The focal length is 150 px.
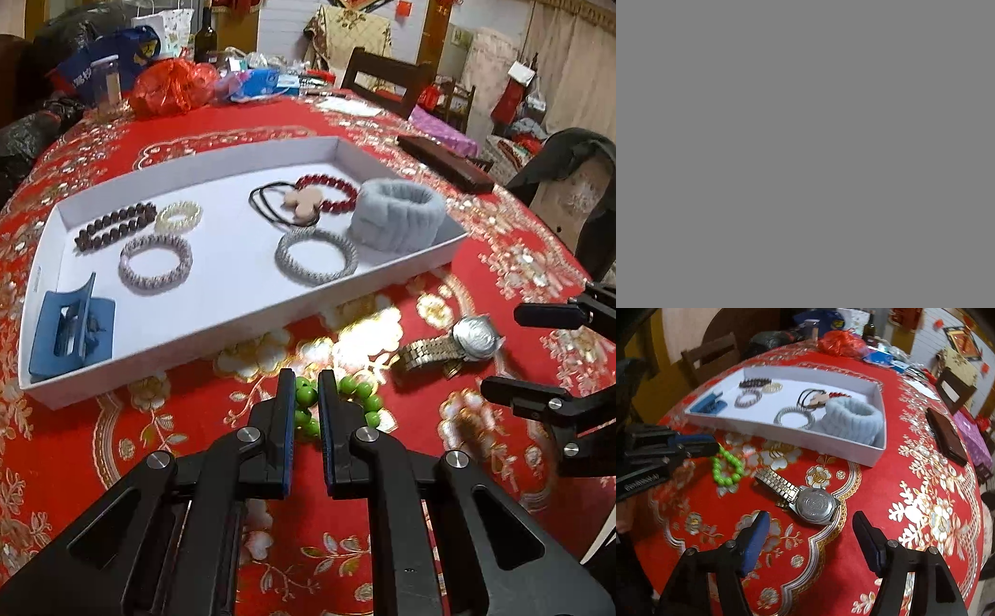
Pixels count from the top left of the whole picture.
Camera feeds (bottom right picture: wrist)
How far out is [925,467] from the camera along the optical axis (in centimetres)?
17.6

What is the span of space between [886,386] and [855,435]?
316mm

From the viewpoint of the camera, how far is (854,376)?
1.198 feet

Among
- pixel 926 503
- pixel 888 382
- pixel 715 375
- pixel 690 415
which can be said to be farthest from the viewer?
pixel 715 375

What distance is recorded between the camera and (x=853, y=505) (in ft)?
0.475

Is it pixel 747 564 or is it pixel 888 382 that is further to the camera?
pixel 888 382

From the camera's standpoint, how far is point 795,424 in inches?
8.35

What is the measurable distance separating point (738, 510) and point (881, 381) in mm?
486

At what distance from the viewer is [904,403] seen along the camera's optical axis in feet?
0.969

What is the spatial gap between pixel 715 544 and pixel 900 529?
0.195 metres

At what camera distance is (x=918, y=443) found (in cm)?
20.8

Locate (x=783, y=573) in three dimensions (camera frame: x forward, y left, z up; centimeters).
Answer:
(10.4, 1.9, -9.7)

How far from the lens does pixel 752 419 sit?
0.223 metres

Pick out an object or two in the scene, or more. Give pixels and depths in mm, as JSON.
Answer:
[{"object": "red tablecloth", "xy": [874, 497], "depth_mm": 150}, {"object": "watch", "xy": [807, 497], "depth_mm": 135}]

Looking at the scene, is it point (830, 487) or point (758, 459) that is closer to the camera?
point (830, 487)

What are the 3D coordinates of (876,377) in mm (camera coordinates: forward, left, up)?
(392, -227, 282)

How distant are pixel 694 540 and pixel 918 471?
0.986 feet

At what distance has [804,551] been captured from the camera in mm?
117
